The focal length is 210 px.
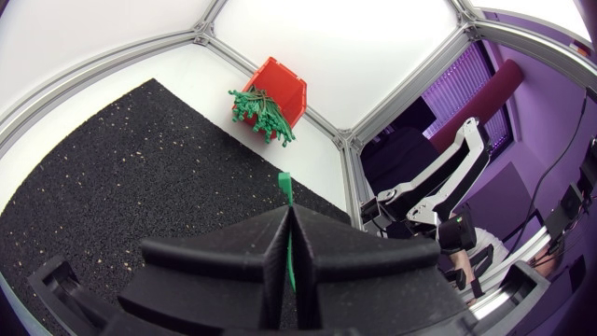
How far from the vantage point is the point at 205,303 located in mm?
29

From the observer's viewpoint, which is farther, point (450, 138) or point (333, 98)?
point (450, 138)

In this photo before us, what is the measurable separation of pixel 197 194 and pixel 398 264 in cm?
30.6

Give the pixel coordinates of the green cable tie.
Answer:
(285, 187)

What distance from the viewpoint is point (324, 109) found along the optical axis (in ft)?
2.61

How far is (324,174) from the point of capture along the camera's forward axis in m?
0.61

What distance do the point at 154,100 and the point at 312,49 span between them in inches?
21.13

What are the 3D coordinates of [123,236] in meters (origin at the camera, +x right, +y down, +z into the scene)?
(-0.198, 0.101, 0.179)

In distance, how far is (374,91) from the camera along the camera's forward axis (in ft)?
2.39

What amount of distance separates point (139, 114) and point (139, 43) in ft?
0.75

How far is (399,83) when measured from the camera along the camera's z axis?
69.1 centimetres

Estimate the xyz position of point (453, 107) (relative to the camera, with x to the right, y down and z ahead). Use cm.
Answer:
(233.7, -63.2, 229.7)

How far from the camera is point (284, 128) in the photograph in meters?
0.41

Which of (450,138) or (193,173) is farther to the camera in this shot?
(450,138)

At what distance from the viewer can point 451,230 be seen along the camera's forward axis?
0.25 m

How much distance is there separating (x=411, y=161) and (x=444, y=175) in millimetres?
611

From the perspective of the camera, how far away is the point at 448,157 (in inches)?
15.06

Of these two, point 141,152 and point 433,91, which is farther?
point 433,91
